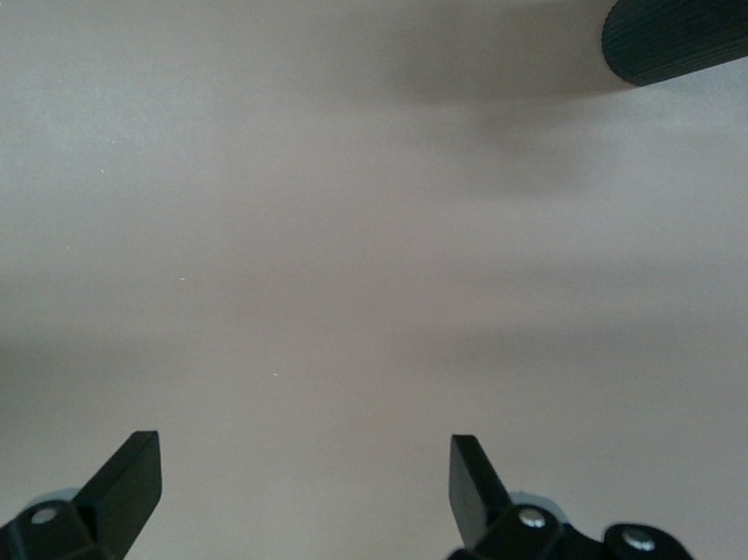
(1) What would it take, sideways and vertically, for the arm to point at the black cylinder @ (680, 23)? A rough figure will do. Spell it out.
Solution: right twenty-seven centimetres and up twenty-two centimetres
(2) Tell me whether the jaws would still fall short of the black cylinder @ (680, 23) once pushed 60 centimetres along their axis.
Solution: no
